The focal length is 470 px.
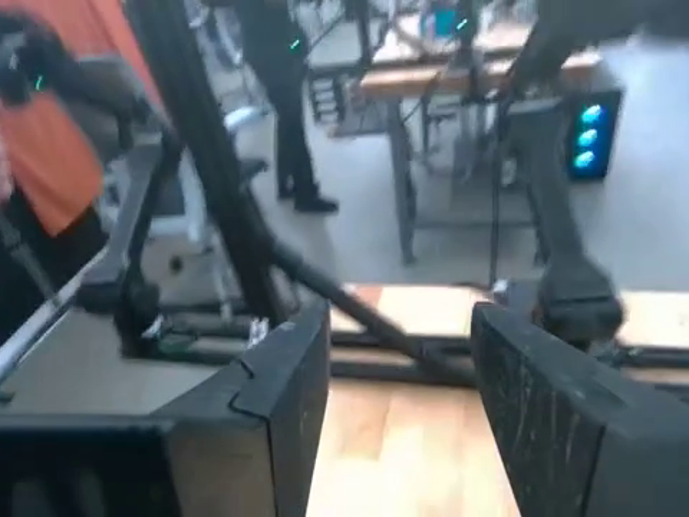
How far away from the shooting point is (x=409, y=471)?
520 millimetres

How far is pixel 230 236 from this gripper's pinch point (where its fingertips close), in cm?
44.1

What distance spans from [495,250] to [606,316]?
174.9cm

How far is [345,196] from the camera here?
9.231ft

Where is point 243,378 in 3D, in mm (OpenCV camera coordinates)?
(-15, 18, 71)

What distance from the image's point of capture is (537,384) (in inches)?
2.95

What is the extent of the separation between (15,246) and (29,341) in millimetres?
475

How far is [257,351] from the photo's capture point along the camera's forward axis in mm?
82

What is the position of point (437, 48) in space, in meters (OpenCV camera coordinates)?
(0.362, -0.821, 1.793)

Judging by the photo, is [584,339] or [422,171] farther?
[422,171]

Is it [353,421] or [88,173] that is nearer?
[353,421]

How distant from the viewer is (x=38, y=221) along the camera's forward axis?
2.382 metres

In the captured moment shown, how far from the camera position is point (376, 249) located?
2.340 metres

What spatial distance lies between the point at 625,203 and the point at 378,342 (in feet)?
6.907

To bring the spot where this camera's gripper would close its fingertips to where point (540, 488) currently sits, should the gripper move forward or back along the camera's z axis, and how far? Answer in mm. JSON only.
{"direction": "back", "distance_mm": 33}

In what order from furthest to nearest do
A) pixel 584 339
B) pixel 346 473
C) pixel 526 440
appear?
1. pixel 346 473
2. pixel 584 339
3. pixel 526 440

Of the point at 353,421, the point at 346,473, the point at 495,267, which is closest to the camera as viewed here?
the point at 346,473

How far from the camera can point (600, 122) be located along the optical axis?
2219 millimetres

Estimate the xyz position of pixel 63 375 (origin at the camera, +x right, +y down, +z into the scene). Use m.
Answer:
(-1.236, 0.516, 2.057)

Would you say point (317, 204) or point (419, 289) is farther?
point (317, 204)

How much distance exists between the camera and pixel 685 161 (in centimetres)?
240.0

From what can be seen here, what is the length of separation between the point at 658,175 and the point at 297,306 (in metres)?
2.459

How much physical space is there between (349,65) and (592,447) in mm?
1990

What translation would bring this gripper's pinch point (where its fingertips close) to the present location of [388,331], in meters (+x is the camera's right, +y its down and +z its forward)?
(0.041, 0.070, 0.457)

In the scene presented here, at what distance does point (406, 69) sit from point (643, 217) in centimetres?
133.6

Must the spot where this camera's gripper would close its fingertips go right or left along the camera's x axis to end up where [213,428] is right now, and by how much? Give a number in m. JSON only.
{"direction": "left", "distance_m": 0.026}

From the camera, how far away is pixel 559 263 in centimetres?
49.3
